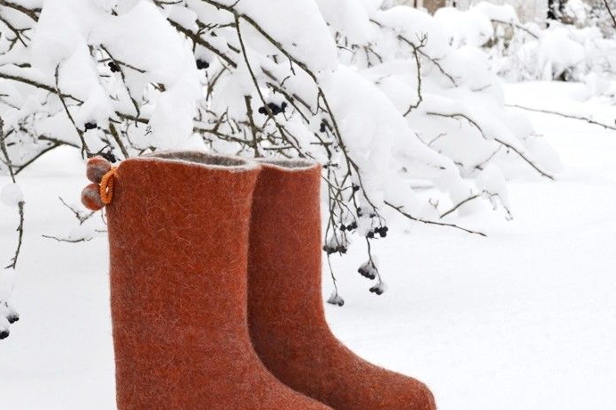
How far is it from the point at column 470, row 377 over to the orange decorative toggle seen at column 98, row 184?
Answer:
0.52 m
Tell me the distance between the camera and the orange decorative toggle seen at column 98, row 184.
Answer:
1.43 m
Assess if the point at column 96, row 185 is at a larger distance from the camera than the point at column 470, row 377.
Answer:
nope
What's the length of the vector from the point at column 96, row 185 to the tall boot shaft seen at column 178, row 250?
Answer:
0.12 m
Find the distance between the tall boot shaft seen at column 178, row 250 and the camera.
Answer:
1.38 m
